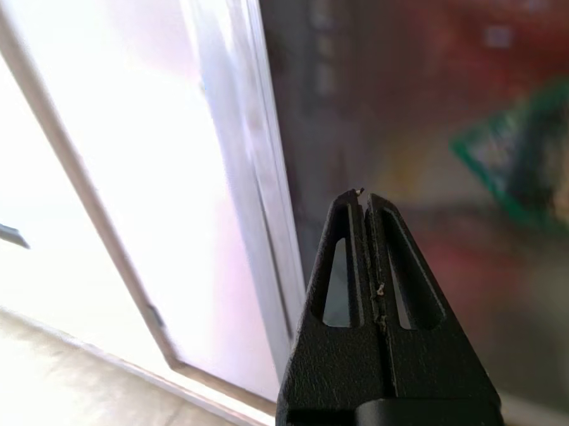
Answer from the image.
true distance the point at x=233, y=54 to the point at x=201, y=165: 18.0 inches
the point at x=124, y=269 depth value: 46.3 inches
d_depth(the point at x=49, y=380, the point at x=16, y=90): 31.2 inches
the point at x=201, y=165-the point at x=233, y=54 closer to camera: the point at x=233, y=54
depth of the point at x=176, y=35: 24.9 inches
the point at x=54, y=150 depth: 37.9 inches
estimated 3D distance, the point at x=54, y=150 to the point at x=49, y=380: 45.3 inches
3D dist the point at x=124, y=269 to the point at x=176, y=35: 29.2 inches
